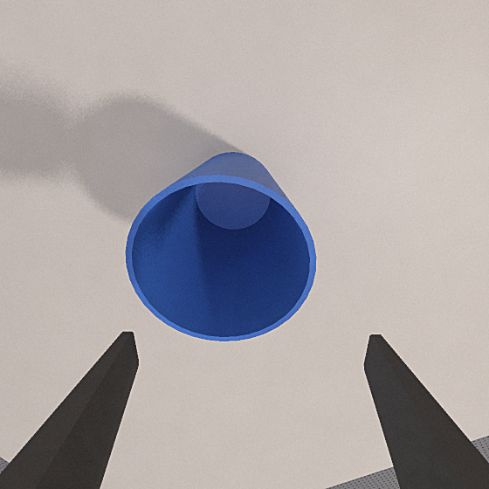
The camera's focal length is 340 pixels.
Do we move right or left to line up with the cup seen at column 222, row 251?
left
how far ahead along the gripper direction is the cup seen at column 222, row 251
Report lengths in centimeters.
11.9 centimeters
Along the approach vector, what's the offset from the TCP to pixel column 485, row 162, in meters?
0.155 meters
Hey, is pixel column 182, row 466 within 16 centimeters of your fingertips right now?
no
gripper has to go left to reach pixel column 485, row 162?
no
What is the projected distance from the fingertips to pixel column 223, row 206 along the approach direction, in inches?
5.9 inches
